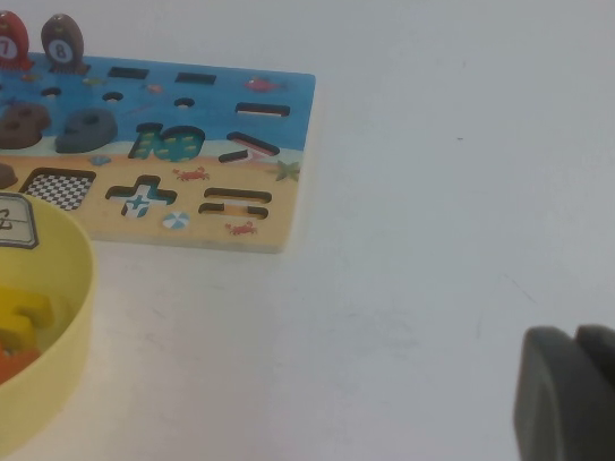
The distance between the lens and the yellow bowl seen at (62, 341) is 0.25 meters.
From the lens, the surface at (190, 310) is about 0.32 meters away.
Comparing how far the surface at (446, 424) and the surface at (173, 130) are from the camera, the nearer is the surface at (446, 424).
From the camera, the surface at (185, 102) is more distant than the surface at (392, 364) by 0.17 meters.
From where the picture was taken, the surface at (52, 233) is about 0.30 meters away.
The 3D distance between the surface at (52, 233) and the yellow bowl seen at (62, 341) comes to 0.07 meters.
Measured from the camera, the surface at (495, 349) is 0.29 meters away.
